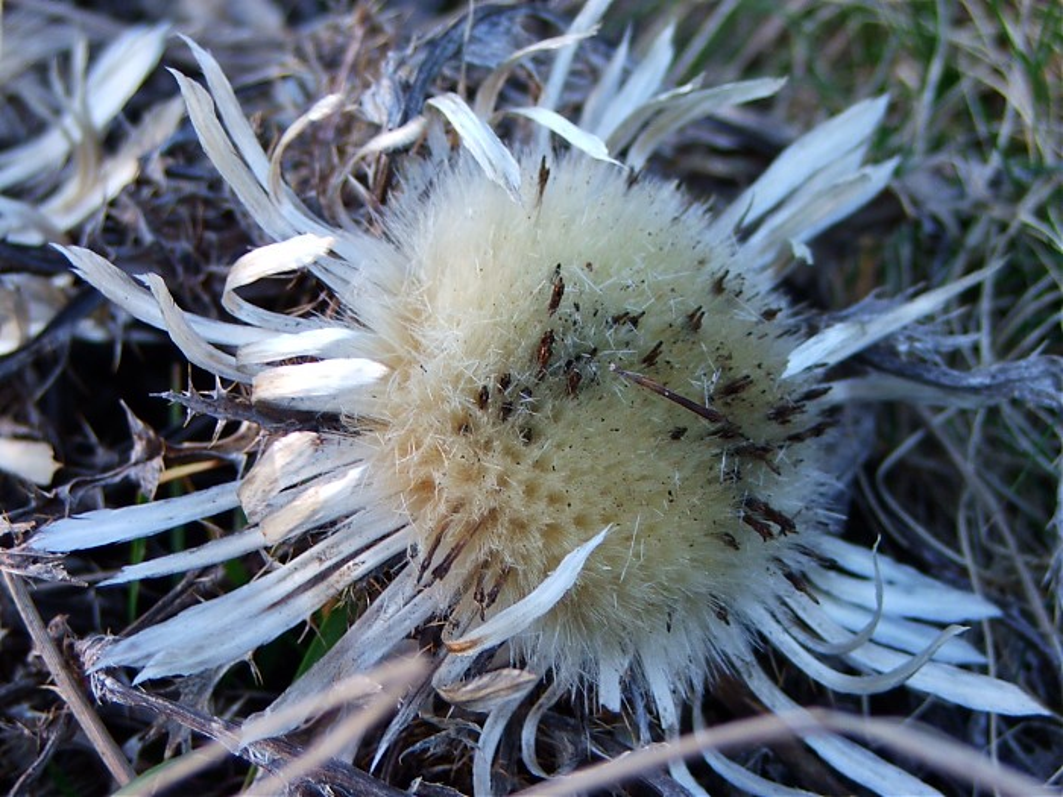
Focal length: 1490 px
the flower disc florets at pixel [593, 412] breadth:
4.8 cm
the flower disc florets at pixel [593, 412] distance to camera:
12.5 cm
